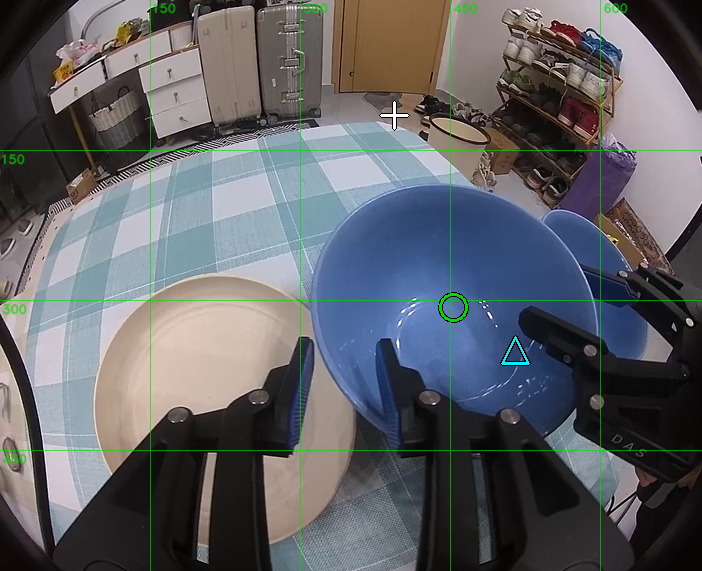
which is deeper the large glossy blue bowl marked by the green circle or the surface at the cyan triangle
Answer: The large glossy blue bowl marked by the green circle.
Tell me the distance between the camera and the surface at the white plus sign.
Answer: 187.0 centimetres.
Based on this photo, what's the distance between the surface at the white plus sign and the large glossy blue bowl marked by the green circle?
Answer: 218.5 centimetres.
